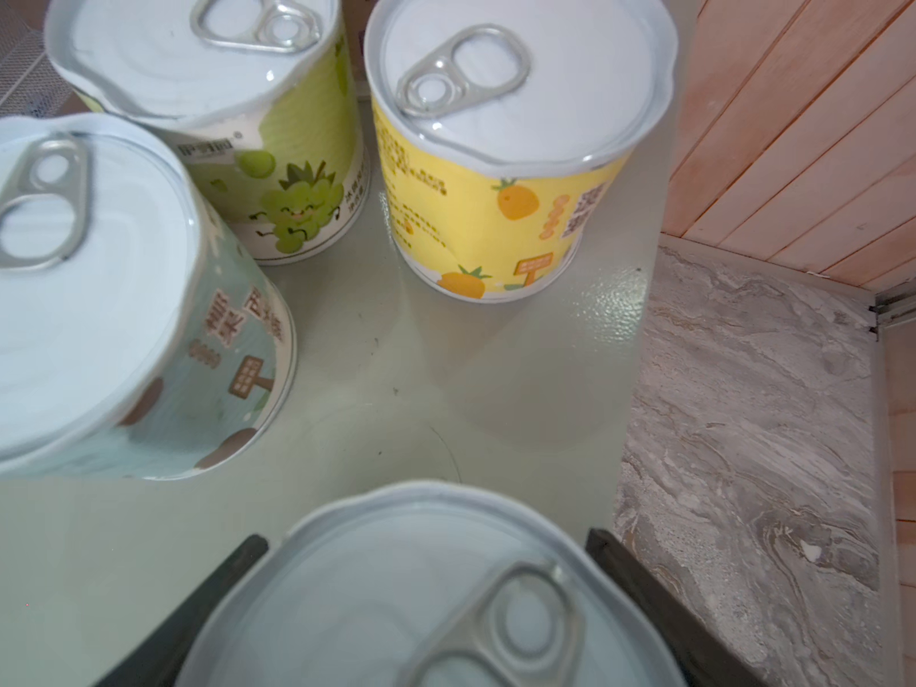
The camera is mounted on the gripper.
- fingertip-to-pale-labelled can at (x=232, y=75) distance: 4.7 inches.
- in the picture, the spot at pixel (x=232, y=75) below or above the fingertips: Above.
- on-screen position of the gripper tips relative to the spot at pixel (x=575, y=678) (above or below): Above.
